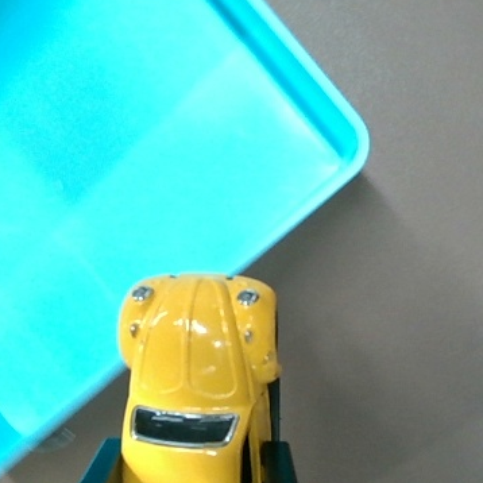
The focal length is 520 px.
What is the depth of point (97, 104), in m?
0.323
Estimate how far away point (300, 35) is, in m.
0.290
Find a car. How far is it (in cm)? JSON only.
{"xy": [199, 335], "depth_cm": 14.4}
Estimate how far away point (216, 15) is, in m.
0.299
